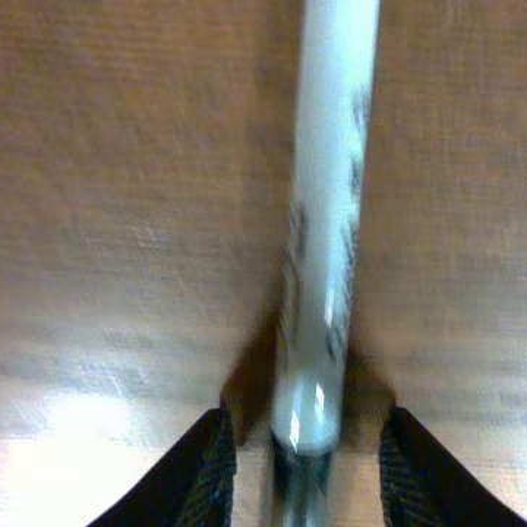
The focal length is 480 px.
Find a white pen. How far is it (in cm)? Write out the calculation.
Position in the image: (340, 21)
Edge pixels: (285, 259), (354, 265)
Span in pixels = sqrt((354 - 285)^2 + (265 - 259)^2) = 69 px
Real span ≈ 1.1 cm
Distance from the camera = focal length * real span / span in pixels = 480 * 1.1 / 69 = 7.7 cm
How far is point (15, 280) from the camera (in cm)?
9.1
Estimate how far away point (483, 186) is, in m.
0.083
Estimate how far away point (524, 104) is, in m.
0.079
